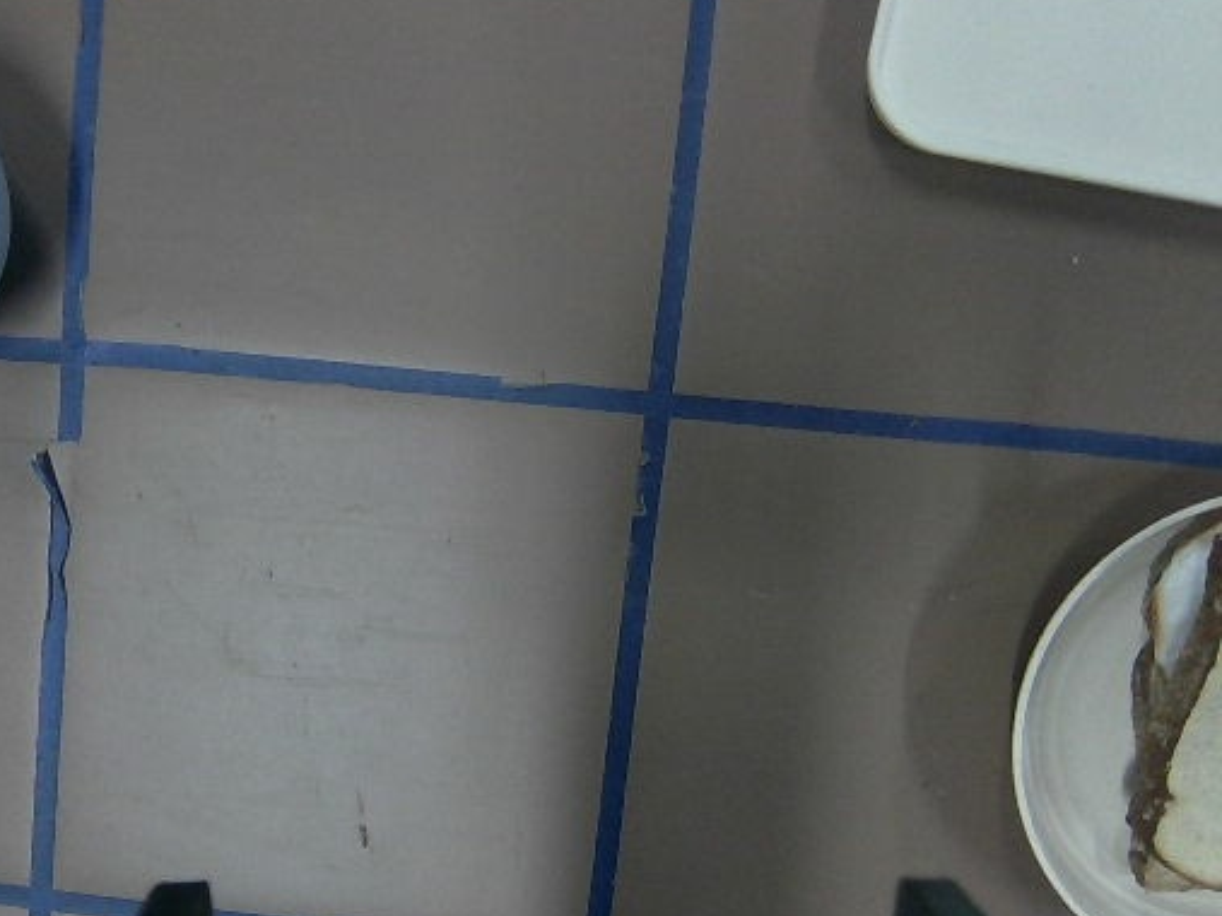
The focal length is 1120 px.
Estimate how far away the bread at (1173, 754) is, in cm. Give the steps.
Actual size: about 13.9 cm
Edges: (1173, 538), (1173, 888)
Size in the image = 888 - 538 = 350 px
Depth = focal length * actual size / size in the image = 1120 * 13.9 / 350 = 44.5 cm
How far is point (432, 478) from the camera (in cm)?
46.1
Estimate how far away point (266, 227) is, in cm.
45.4
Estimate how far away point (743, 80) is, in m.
0.438
